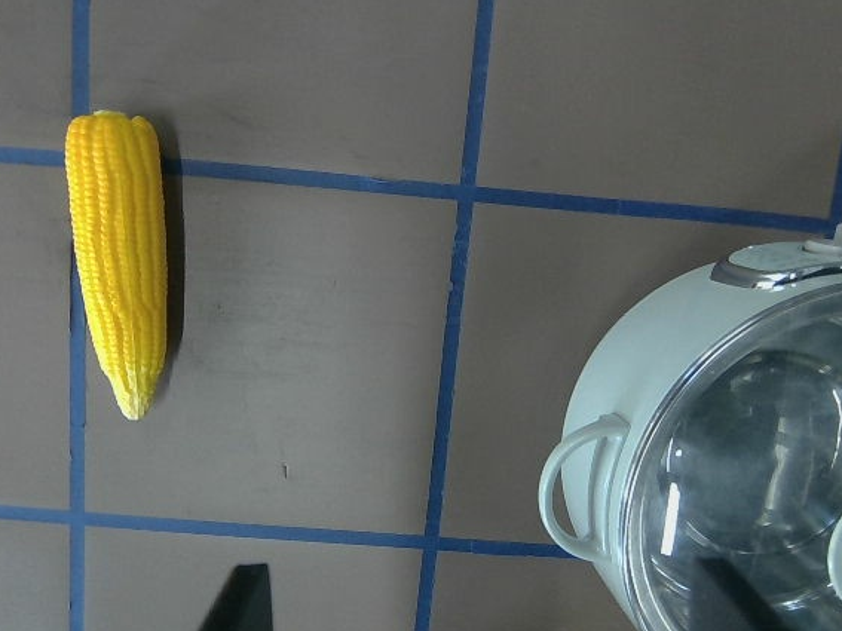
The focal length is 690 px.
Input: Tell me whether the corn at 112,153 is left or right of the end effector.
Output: left
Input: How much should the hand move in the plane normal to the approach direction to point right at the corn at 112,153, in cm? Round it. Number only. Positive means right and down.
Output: (-19, -13)
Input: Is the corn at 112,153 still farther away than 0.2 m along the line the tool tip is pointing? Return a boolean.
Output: True
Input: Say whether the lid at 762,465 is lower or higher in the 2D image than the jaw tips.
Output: Higher
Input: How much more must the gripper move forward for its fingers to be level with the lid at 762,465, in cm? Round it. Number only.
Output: 26
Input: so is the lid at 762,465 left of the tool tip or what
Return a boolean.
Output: False
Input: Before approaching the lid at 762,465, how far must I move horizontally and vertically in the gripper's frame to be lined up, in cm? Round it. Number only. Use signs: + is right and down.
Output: (20, 5)
